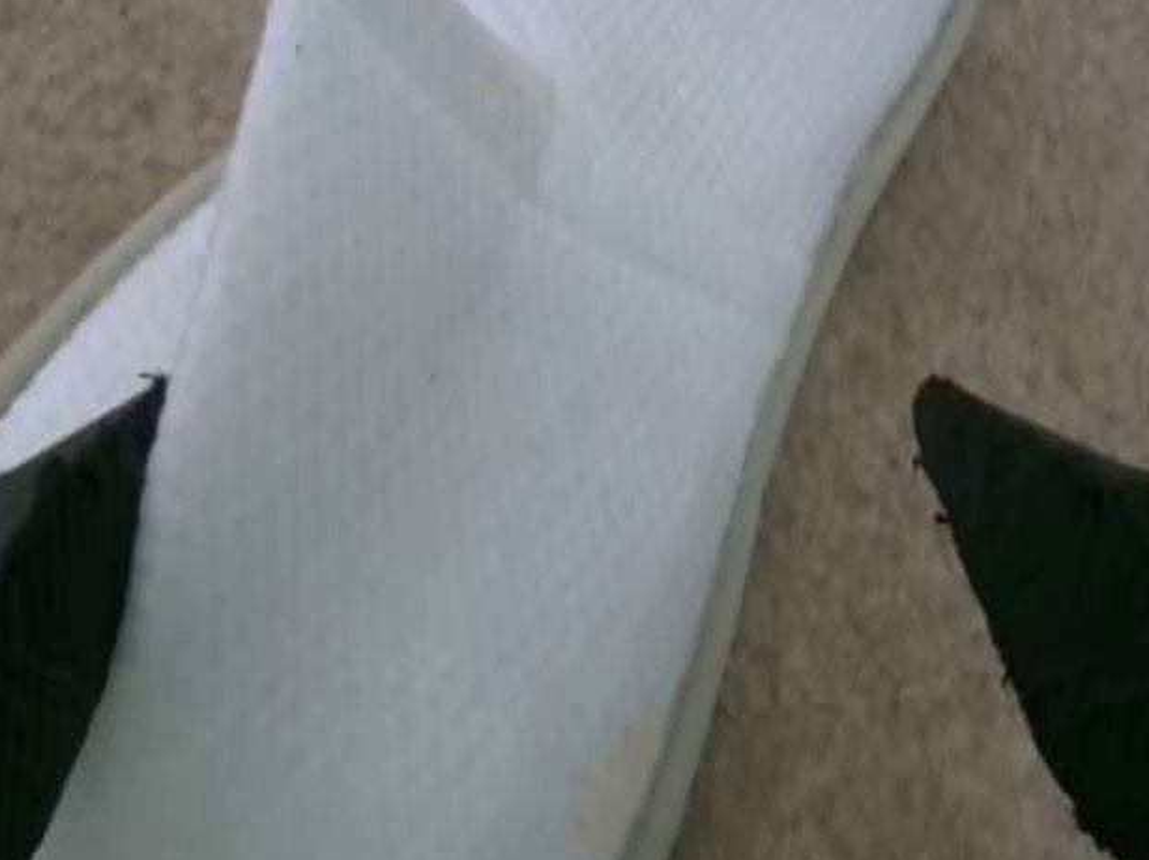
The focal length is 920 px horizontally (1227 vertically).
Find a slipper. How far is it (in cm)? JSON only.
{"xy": [476, 494], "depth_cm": 13.2}
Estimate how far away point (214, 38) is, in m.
0.188
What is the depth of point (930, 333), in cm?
18.8
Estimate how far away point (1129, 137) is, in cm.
22.1
